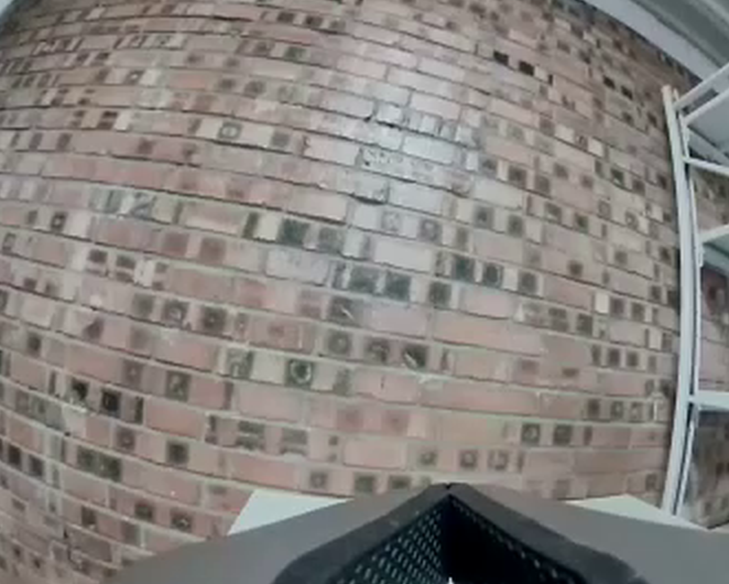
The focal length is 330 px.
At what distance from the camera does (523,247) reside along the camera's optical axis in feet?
2.083

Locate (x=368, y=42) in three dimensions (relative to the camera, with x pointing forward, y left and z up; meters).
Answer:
(0.713, 0.018, 0.596)

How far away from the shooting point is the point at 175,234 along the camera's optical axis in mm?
615

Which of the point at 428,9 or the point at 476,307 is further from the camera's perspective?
the point at 428,9

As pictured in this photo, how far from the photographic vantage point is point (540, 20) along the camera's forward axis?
77.4 centimetres

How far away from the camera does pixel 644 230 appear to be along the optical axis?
661 millimetres

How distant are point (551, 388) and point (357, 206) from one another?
0.534 m

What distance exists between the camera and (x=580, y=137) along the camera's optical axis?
69.8 cm

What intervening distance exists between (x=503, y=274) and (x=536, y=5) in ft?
3.093

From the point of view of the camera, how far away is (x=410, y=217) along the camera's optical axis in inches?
25.07

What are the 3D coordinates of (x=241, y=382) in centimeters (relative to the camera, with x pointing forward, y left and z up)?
(57.3, 21.6, -15.2)

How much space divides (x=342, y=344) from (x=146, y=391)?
0.366 m

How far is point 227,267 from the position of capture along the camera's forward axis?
23.90 inches

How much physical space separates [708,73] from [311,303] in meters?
1.799

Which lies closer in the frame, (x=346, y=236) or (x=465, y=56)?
(x=346, y=236)

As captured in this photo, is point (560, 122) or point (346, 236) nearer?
point (346, 236)

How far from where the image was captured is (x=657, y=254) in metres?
0.651

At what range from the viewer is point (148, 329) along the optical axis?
1.913ft

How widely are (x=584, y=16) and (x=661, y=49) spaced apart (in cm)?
41.4

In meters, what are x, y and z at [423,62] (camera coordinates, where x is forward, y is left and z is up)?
(0.710, -0.116, 0.552)

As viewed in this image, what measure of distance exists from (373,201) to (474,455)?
52.3 centimetres
